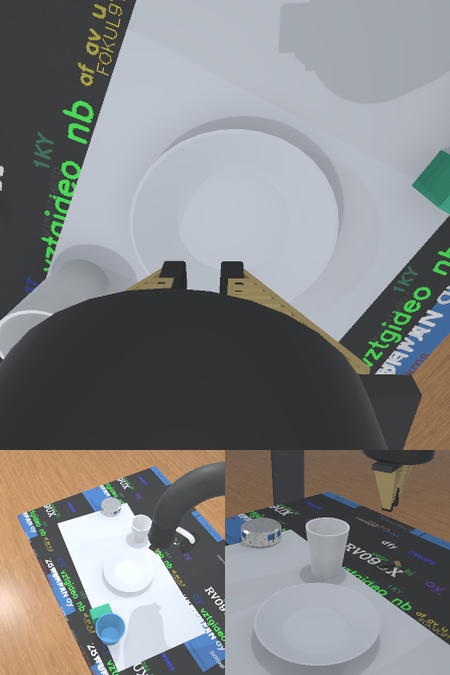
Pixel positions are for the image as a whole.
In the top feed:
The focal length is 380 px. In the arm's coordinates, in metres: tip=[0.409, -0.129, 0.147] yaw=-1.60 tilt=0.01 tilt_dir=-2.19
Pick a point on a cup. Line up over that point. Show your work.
Cup: at (50, 299)
Where the gripper would land: (218, 139)
Error right in the image ≈ -0.136 m
Error up in the image ≈ -0.113 m
Image right, in the arm's axes = (cos(yaw), sin(yaw)) = (cos(-1.60), sin(-1.60)) = (-0.029, -1.000)
Image up, in the arm's axes = (-sin(yaw), cos(yaw)) = (1.000, -0.029)
Move = error right × image right + error up × image up = -0.136 × (-0.029, -1.000) + (-0.113) × (1.000, -0.029) = (-0.109, 0.139) m
New position = tip + move = (0.409, -0.129) + (-0.109, 0.139) = (0.300, 0.010) m
Length of the move = √((-0.109)² + 0.139²) = 0.177 m
Lined up already (within 0.02 m)? 0.177 ≥ 0.02, so no
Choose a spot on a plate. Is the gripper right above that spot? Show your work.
Plate: at (236, 211)
Where the gripper would land: (218, 139)
Error right in the image ≈ 0.015 m
Error up in the image ≈ -0.070 m
Image right, in the arm's axes = (cos(yaw), sin(yaw)) = (cos(-1.60), sin(-1.60)) = (-0.029, -1.000)
Image up, in the arm's axes = (-sin(yaw), cos(yaw)) = (1.000, -0.029)
Move = error right × image right + error up × image up = 0.015 × (-0.029, -1.000) + (-0.070) × (1.000, -0.029) = (-0.070, -0.013) m
New position = tip + move = (0.409, -0.129) + (-0.070, -0.013) = (0.339, -0.142) m
Length of the move = √((-0.070)² + (-0.013)²) = 0.071 m
Lined up (within 0.02 m)? 0.071 ≥ 0.02, so no
